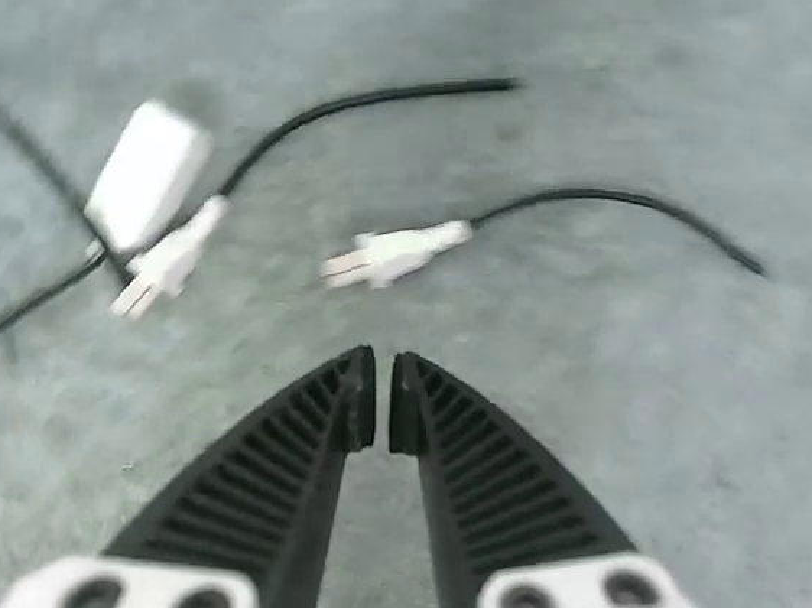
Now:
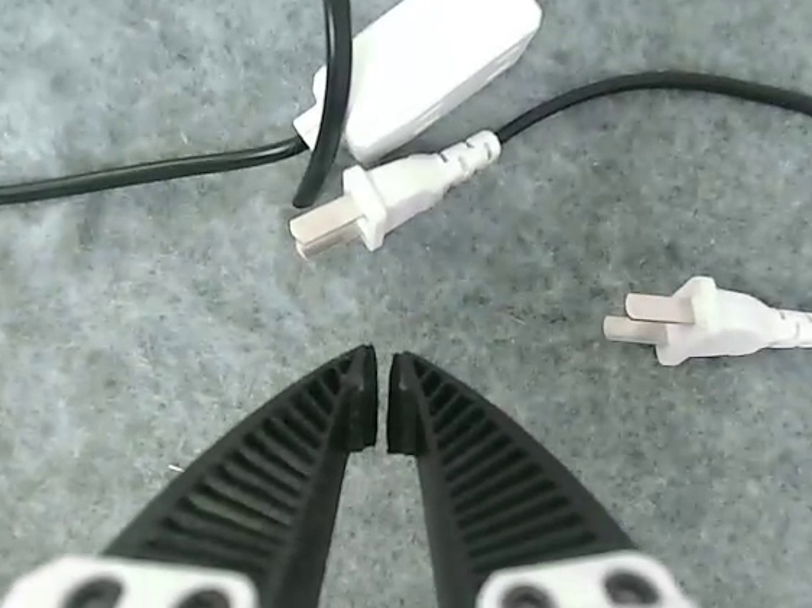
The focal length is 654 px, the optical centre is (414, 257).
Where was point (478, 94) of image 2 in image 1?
[201, 173]
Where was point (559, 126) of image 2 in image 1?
[258, 172]
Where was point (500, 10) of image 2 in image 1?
[166, 139]
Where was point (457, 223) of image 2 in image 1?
[223, 256]
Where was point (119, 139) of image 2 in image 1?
[0, 295]
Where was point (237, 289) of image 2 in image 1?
[112, 349]
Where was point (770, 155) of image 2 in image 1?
[393, 134]
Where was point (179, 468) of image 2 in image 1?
[126, 465]
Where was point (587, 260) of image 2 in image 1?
[310, 245]
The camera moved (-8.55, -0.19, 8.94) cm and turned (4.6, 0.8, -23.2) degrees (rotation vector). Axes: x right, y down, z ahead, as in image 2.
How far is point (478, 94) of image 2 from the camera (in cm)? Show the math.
Same point in image 1: (201, 173)
Lens distortion: small
Corrected for the turn = (201, 173) rotated by (-4.6, -0.8, 23.2) degrees = (233, 146)
Disparity in x = 233 - 478 = -245 px
Pixels from centre = 233 - 414 = -181 px
Depth = (focal length · move right - pixels from centre · move ahead) / disparity = (654 · (-8.55) - (-181) · 8.94) / (-245) = (-5591.7 - (-1618.14)) / (-245) = -3973.56 / (-245) = 16.2 cm
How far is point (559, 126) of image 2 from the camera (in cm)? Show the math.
Same point in image 1: (258, 172)
Lens distortion: small
Corrected for the turn = (258, 172) rotated by (-4.6, -0.8, 23.2) degrees = (286, 168)
Disparity in x = 286 - 559 = -273 px
Pixels from centre = 286 - 414 = -128 px
Depth = (focal length · move right - pixels from centre · move ahead) / disparity = (654 · (-8.55) - (-128) · 8.94) / (-273) = (-5591.7 - (-1144.32)) / (-273) = -4447.38 / (-273) = 16.3 cm
